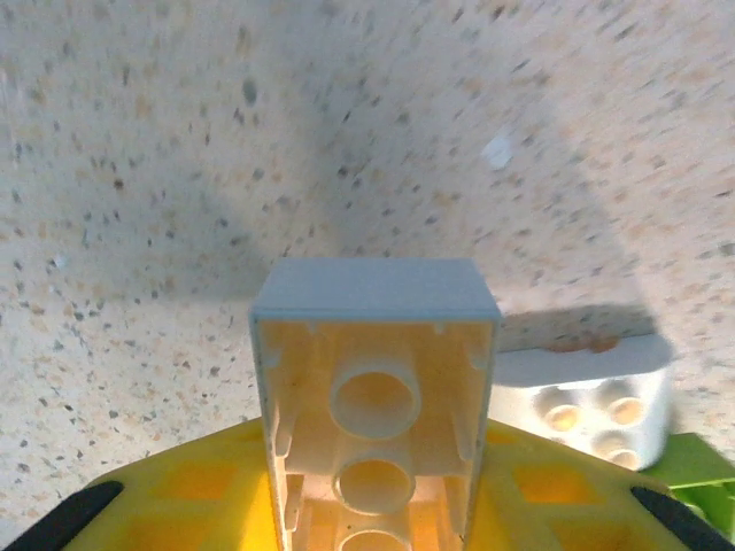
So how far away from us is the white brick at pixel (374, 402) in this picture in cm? Somewhere near 6.8 cm.
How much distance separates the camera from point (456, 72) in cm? 10.8 cm from the camera.
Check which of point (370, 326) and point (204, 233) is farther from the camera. Probably point (204, 233).
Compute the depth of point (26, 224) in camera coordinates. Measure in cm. That's 11.5 cm.
